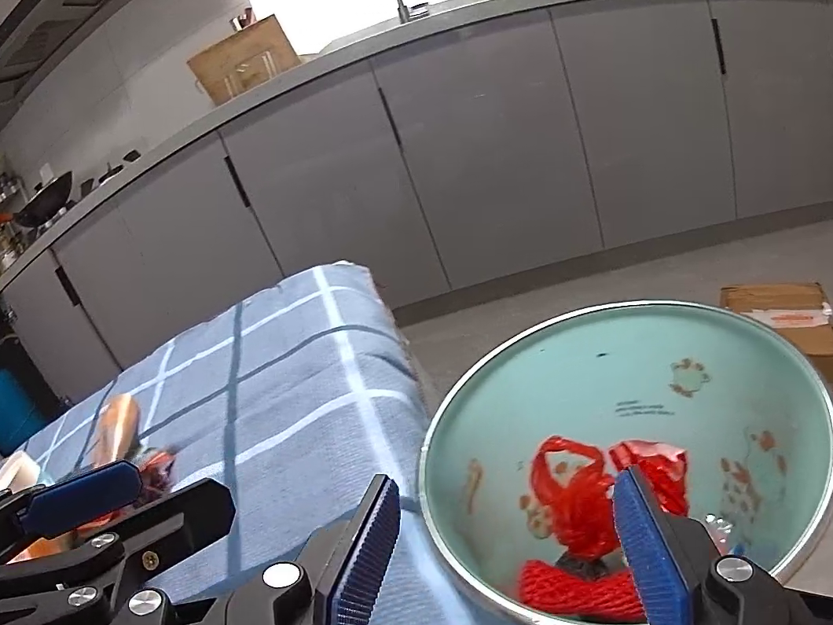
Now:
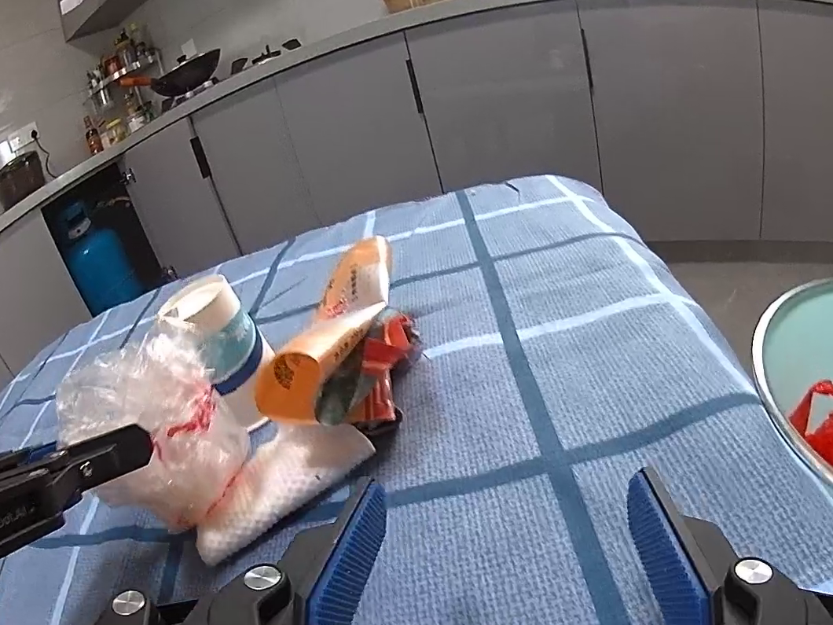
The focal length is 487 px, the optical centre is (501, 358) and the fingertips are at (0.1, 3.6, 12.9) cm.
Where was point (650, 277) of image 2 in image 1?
[350, 375]
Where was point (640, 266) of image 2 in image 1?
[345, 364]
